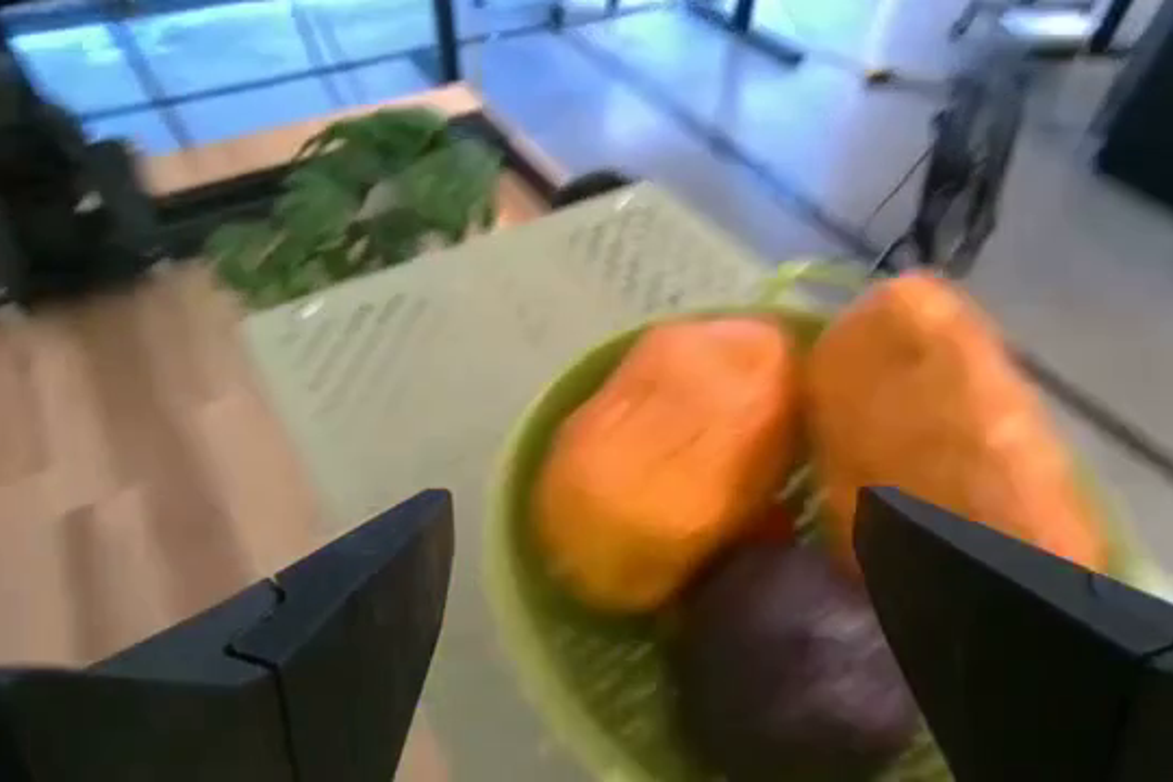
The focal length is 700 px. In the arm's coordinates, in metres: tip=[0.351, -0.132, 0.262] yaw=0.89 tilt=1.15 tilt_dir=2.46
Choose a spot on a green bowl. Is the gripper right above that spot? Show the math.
Green bowl: at (583, 654)
Spot straight below the gripper: (649, 711)
Offset right in the picture ≈ -0.016 m
Offset up in the picture ≈ 0.012 m
Picture right, in the arm's axes = (cos(yaw), sin(yaw)) = (cos(0.89), sin(0.89)) = (0.629, 0.777)
Picture up, in the arm's axes = (-sin(yaw), cos(yaw)) = (-0.777, 0.629)
Move = offset right × picture right + offset up × picture up = -0.016 × (0.629, 0.777) + 0.012 × (-0.777, 0.629) = (-0.019, -0.005) m
Target = tip + move = (0.351, -0.132) + (-0.019, -0.005) = (0.332, -0.137) m
Distance to move = √((-0.019)² + (-0.005)²) = 0.01965 m
Lined up (within 0.02 m)? 0.01965 < 0.02, so yes
